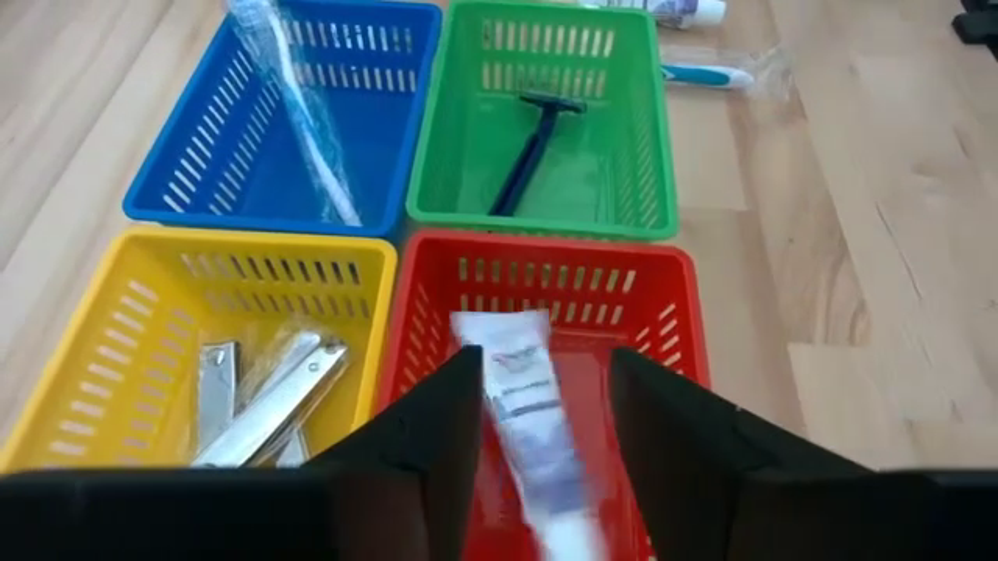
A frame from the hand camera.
As seen from the wrist camera, should the green basket located at <640, 172> be pushed left or right so that it lines up with the gripper?
left
so is the white tube located at <523, 409> within 180 millimeters of the fingertips in a straight line or what?
yes
For reaching the white tube located at <523, 409>, does the red basket located at <655, 312> go up or down in the picture?
down
Compared to the red basket located at <655, 312>, does the yellow basket located at <148, 337> lie to the left or the right in this wrist-camera image?
left
